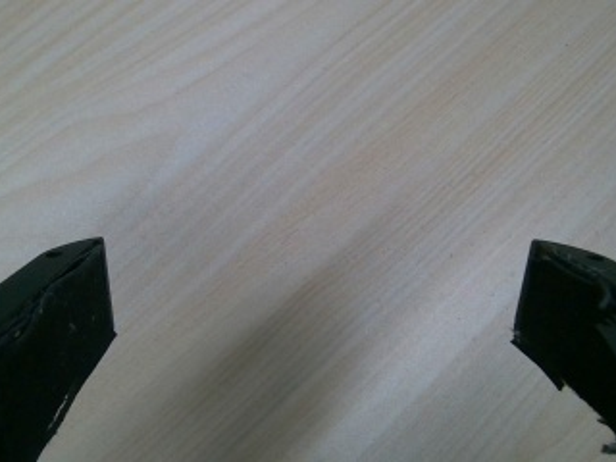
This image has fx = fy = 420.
- depth at the point at [133, 85]: 6.3 inches
- depth at the point at [77, 370]: 3.1 inches
- depth at the point at [412, 149]: 6.8 inches
